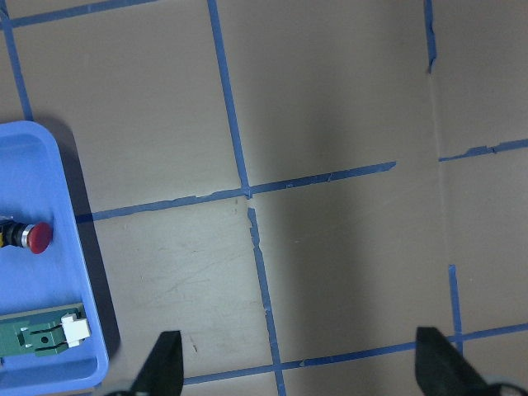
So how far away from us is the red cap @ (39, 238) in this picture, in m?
0.442
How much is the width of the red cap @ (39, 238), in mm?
32
